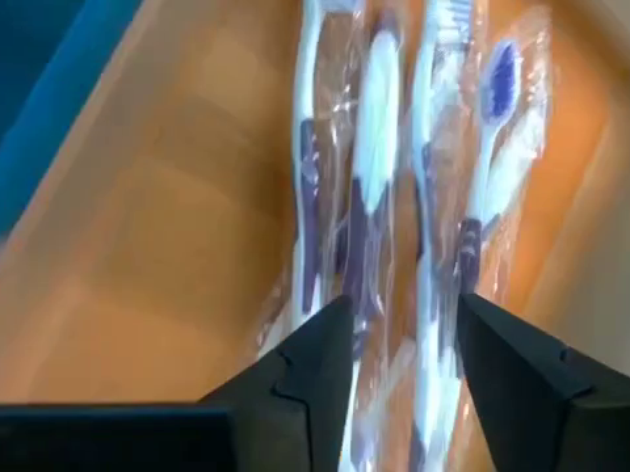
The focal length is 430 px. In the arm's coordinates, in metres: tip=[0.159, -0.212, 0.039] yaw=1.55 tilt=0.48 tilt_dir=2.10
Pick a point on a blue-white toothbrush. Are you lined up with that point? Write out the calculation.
Blue-white toothbrush: at (377, 133)
Spot straight below the gripper: (365, 282)
Error right in the picture ≈ 0.007 m
Error up in the picture ≈ 0.048 m
Picture right, in the arm's axes = (cos(yaw), sin(yaw)) = (cos(1.55), sin(1.55)) = (0.021, 1.000)
Picture up, in the arm's axes = (-sin(yaw), cos(yaw)) = (-1.000, 0.021)
Move = error right · picture right + error up · picture up = 0.007 · (0.021, 1.000) + 0.048 · (-1.000, 0.021) = (-0.048, 0.008) m
Target = tip + move = (0.159, -0.212) + (-0.048, 0.008) = (0.111, -0.204) m
Length of the move = √((-0.048)² + 0.008²) = 0.049 m
Lined up (within 0.02 m)? 0.049 ≥ 0.02, so no
